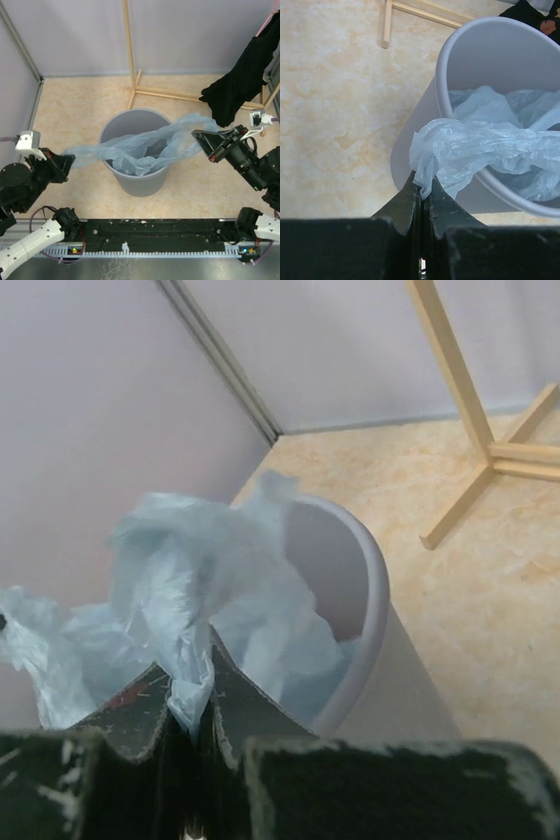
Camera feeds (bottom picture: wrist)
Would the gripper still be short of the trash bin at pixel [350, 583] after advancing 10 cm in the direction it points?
yes

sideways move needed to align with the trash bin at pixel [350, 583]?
right 10.3 cm

